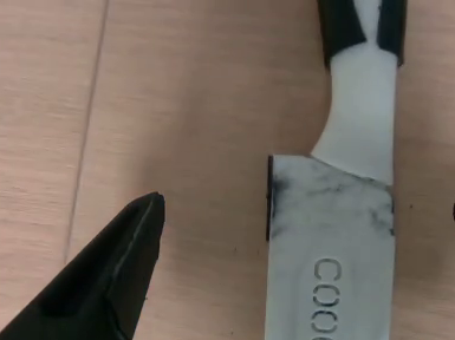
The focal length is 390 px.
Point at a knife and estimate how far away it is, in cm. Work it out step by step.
Position in the image: (330, 234)
Edge pixels: (268, 204), (393, 210)
Apparent size = √((393 - 268)² + (210 - 204)²) = 125 px
Actual size ≈ 3.9 cm
Distance = focal length × actual size / apparent size = 390 × 3.9 / 125 = 12.2 cm
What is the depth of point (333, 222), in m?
0.118
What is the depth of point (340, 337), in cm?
11.7
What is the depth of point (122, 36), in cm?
14.1
